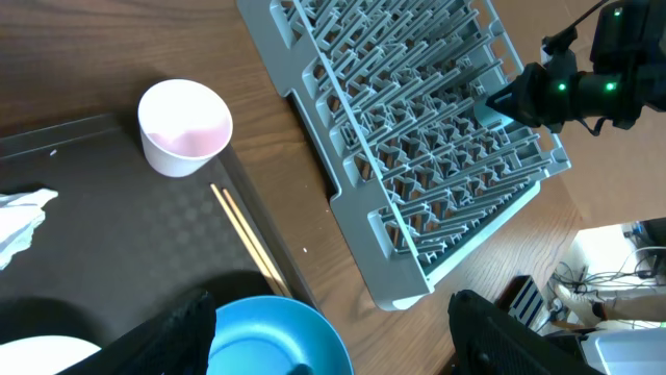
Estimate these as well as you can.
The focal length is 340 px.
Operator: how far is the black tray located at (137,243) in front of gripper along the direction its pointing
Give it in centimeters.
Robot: 19.4 cm
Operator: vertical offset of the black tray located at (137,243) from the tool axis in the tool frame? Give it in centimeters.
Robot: Down by 11.6 cm
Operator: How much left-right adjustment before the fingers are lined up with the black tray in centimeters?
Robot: Left by 18.9 cm
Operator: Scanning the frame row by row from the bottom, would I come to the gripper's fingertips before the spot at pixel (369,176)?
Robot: Yes
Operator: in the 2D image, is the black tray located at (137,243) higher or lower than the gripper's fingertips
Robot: Higher
